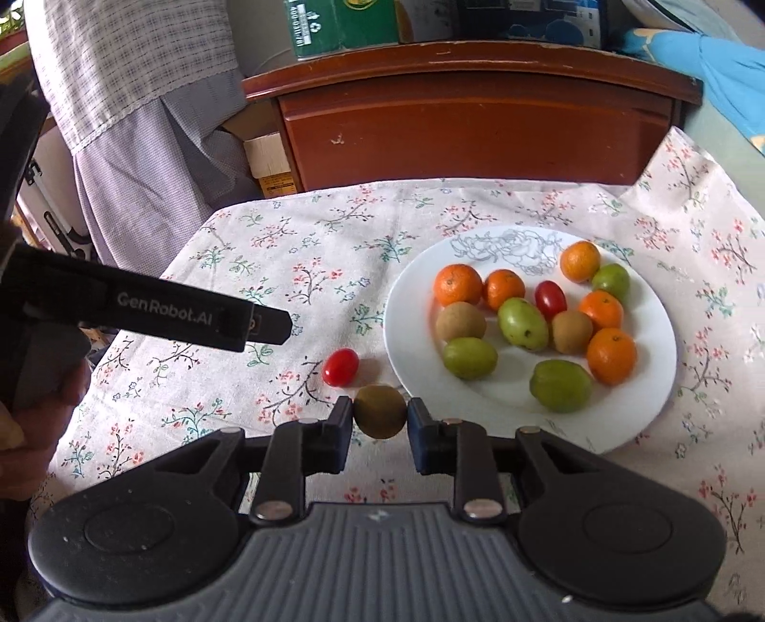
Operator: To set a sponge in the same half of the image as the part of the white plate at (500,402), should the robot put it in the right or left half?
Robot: right
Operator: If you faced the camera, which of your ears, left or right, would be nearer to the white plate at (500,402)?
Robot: left
